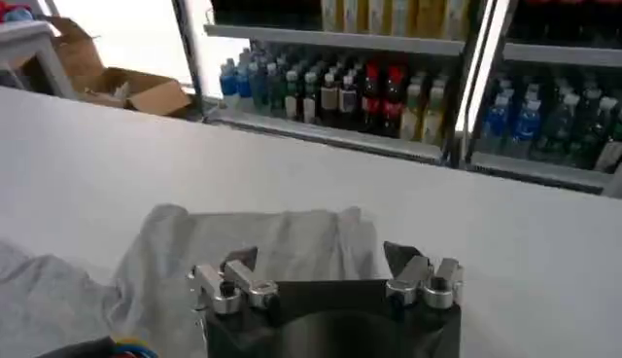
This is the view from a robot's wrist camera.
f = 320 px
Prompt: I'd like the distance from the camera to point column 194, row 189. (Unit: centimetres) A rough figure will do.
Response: About 30 centimetres.

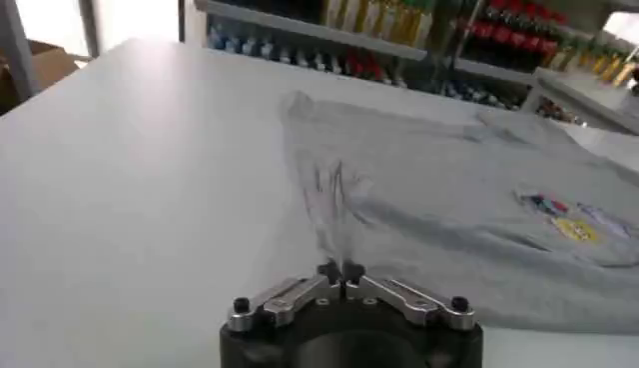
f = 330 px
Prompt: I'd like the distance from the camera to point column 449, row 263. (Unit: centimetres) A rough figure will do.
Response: About 26 centimetres.

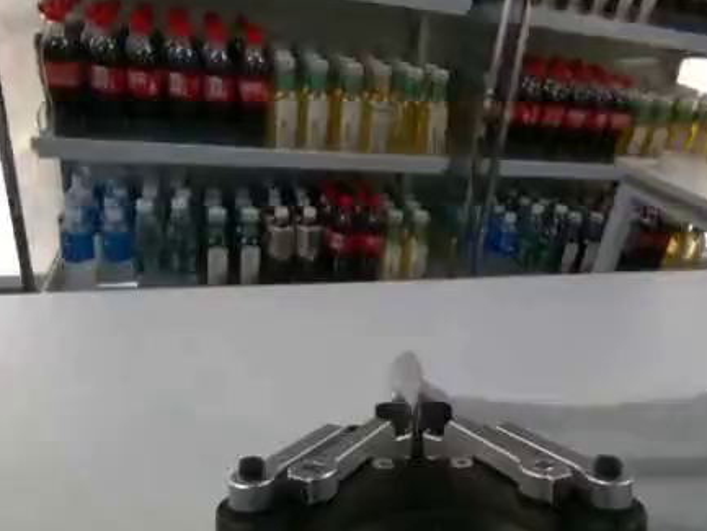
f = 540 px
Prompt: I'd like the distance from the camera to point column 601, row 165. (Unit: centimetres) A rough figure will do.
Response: About 140 centimetres.

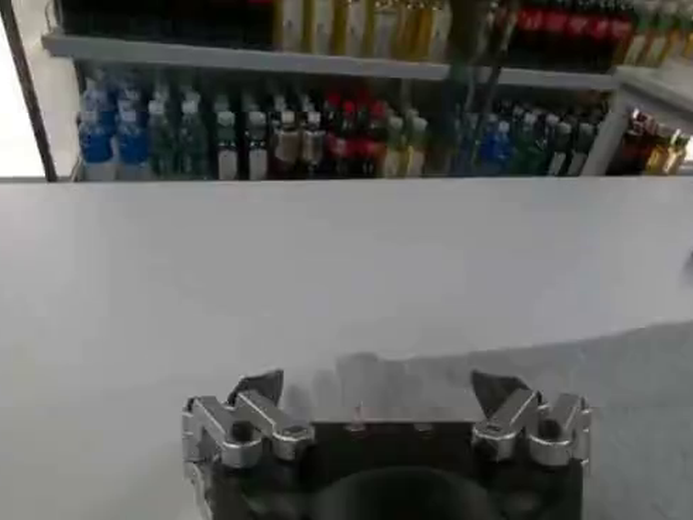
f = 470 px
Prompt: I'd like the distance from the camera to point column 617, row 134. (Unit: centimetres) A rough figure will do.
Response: About 119 centimetres.

